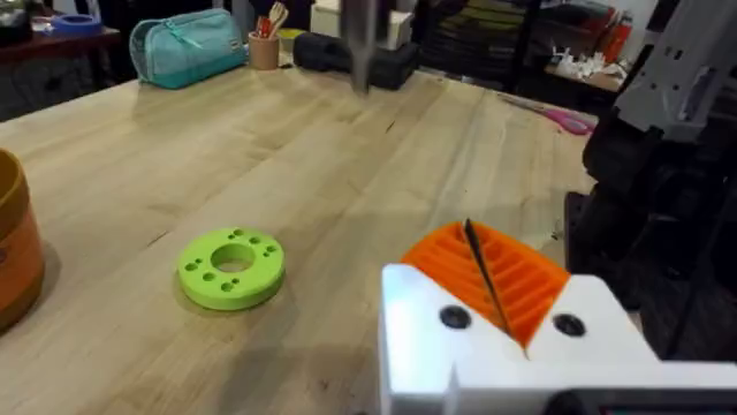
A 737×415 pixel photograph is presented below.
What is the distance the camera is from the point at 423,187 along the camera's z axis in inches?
21.33

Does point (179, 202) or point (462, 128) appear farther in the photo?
point (462, 128)

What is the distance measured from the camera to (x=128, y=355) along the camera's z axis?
0.297 meters

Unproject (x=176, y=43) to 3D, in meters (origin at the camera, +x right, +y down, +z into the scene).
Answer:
(-0.298, -0.267, 0.664)

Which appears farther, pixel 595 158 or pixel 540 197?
pixel 540 197

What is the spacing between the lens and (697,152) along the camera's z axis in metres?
0.385

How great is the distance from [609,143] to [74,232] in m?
0.518

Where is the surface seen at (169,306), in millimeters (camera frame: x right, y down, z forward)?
(-156, 75, 336)

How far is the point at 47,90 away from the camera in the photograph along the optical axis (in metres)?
2.258

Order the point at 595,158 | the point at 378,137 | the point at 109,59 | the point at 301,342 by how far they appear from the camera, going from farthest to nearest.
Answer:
the point at 109,59
the point at 378,137
the point at 595,158
the point at 301,342

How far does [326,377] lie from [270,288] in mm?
89

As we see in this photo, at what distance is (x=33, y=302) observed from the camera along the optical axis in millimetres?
320

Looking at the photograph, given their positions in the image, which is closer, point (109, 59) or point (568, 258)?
point (568, 258)

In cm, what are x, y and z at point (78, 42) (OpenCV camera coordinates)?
(-87.7, -52.0, 128.4)

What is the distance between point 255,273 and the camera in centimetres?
35.2

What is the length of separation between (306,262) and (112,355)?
0.169 m

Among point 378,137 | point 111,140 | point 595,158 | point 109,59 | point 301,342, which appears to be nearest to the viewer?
point 301,342

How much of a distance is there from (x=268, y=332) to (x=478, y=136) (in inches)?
19.90

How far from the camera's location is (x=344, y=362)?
0.317m

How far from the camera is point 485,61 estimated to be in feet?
6.502

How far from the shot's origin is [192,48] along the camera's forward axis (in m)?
0.685

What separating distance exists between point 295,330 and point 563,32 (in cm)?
214.0

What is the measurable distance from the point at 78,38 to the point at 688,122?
60.86 inches
